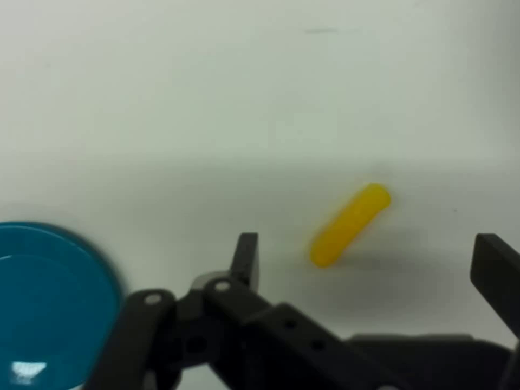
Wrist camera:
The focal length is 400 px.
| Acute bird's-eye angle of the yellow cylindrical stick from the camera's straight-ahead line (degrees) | 41° |
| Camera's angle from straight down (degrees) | 17° |
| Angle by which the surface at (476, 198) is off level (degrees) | 0° |
